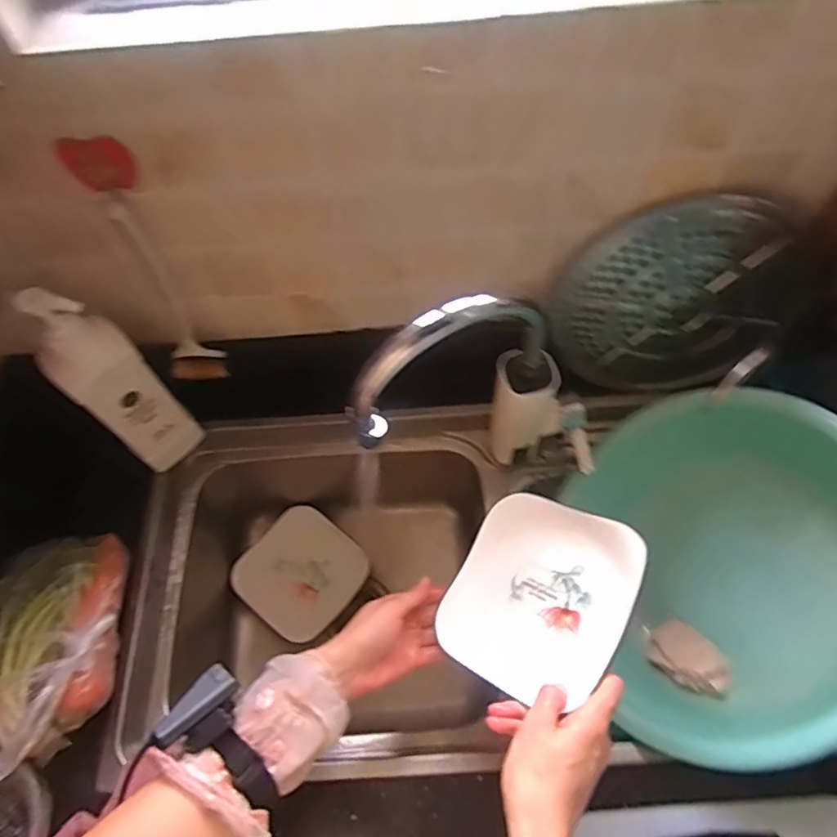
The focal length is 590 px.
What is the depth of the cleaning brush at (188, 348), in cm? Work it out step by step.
Opposite edges: (106, 195), (224, 378)
Physical span across the line of sight ≈ 23.0 cm
Span in the image = √((224 - 106)² + (378 - 195)²) = 218 px
Depth = focal length · physical span / span in the image = 590 · 23.0 / 218 = 62.2 cm
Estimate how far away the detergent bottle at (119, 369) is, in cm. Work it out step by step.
Opposite edges: (14, 294), (193, 449)
Physical span across the line of sight ≈ 26.4 cm
Span in the image = √((193 - 14)² + (449 - 294)²) = 237 px
Depth = focal length · physical span / span in the image = 590 · 26.4 / 237 = 65.7 cm
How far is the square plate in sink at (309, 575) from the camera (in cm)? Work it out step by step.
Opposite edges: (342, 531), (257, 617)
Physical span across the line of sight ≈ 18.4 cm
Span in the image = √((342 - 257)² + (617 - 531)²) = 121 px
Depth = focal length · physical span / span in the image = 590 · 18.4 / 121 = 89.7 cm
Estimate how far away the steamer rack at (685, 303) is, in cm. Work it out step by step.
Opposite edges: (554, 350), (816, 232)
Physical span across the line of sight ≈ 33.7 cm
Span in the image = √((816 - 554)² + (350 - 232)²) = 287 px
Depth = focal length · physical span / span in the image = 590 · 33.7 / 287 = 69.3 cm
